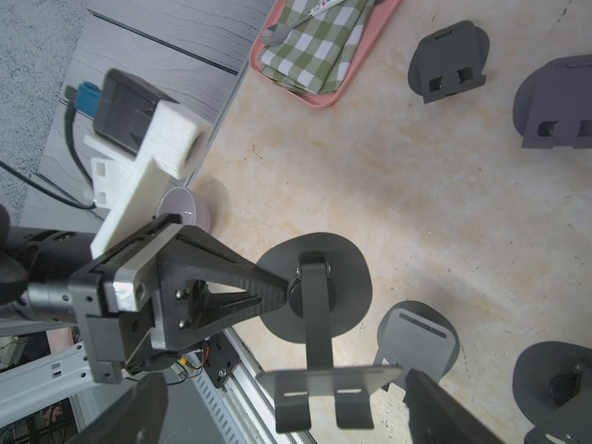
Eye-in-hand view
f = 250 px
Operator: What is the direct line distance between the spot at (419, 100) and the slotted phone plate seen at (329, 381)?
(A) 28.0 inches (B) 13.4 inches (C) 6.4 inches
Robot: B
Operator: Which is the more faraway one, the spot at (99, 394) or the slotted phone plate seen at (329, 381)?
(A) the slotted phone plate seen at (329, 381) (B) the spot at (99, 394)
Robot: B
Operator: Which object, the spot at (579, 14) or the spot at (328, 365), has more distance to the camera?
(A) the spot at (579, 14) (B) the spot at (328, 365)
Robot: A
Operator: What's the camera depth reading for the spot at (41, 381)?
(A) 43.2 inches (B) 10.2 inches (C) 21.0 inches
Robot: B
